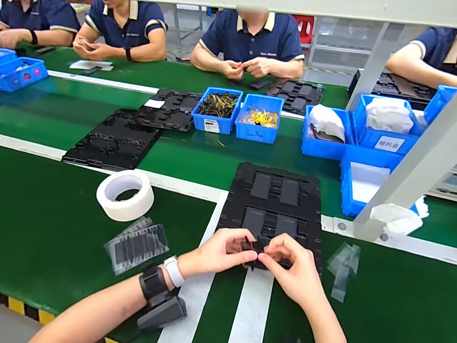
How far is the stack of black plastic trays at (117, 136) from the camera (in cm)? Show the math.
Opposite edges: (73, 163), (135, 110)
Physical size: about 26.0 cm
Apparent size = sqrt((135 - 73)^2 + (163 - 110)^2) = 82 px
Focal length: about 220 px
Depth = focal length * physical size / apparent size = 220 * 26.0 / 82 = 69.8 cm
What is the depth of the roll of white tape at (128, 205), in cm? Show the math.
Opposite edges: (96, 196), (154, 196)
Physical size: about 13.7 cm
Apparent size = 154 - 96 = 58 px
Depth = focal length * physical size / apparent size = 220 * 13.7 / 58 = 52.0 cm
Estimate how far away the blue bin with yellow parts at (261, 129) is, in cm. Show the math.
Opposite edges: (262, 94), (252, 141)
Physical size: about 16.4 cm
Apparent size = sqrt((262 - 252)^2 + (141 - 94)^2) = 48 px
Depth = focal length * physical size / apparent size = 220 * 16.4 / 48 = 75.2 cm
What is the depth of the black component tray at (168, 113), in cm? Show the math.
Opposite edges: (136, 113), (193, 121)
Physical size: about 21.6 cm
Apparent size = sqrt((193 - 136)^2 + (121 - 113)^2) = 58 px
Depth = focal length * physical size / apparent size = 220 * 21.6 / 58 = 81.9 cm
